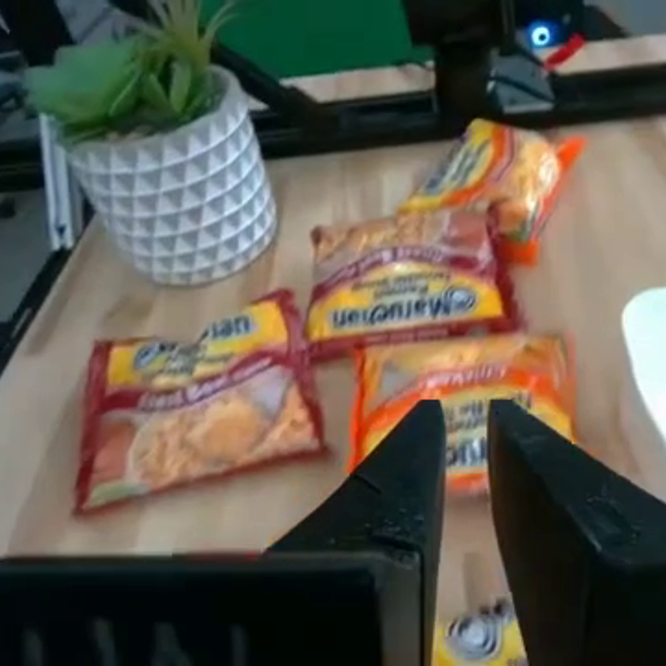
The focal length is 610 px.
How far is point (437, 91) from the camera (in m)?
0.575
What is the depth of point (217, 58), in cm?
49.7
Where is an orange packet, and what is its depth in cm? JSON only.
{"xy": [474, 370], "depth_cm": 33.7}
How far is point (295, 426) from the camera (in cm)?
34.5
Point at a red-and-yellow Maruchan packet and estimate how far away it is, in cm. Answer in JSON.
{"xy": [198, 409], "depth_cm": 34.1}
